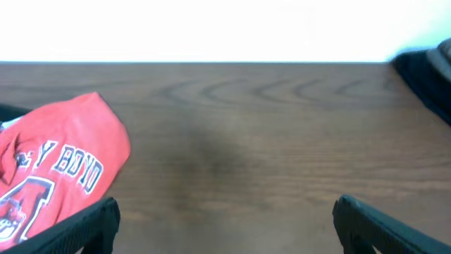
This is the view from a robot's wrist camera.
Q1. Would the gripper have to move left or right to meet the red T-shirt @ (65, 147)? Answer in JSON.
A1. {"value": "left"}

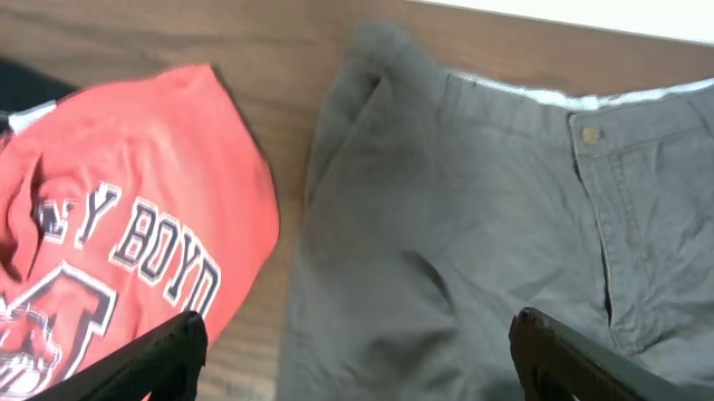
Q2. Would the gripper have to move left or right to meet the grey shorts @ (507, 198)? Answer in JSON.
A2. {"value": "right"}

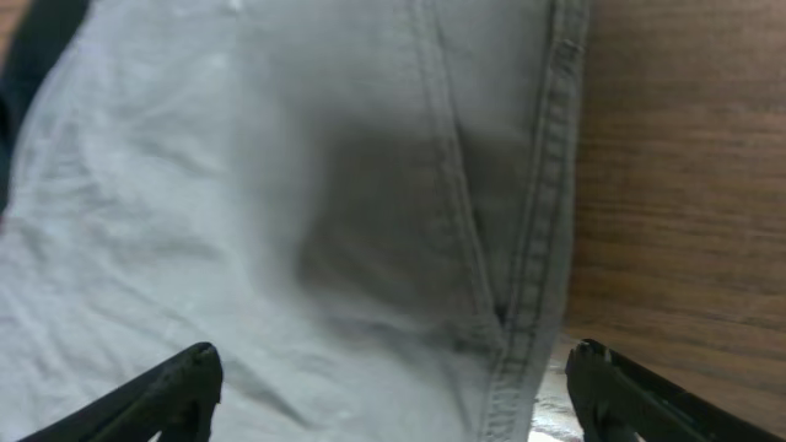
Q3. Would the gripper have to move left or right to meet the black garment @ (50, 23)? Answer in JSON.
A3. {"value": "left"}

